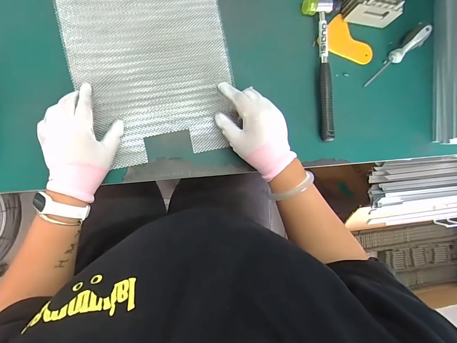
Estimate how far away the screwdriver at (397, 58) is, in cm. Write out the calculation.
Edges: (365, 87), (428, 24)
Physical size parallel to the image plane ~ 16.2 cm
Size in the image = sqrt((428 - 365)**2 + (87 - 24)**2) = 89 px
Focal length ~ 270 px
Distance = focal length * physical size / size in the image = 270 * 16.2 / 89 = 49.1 cm
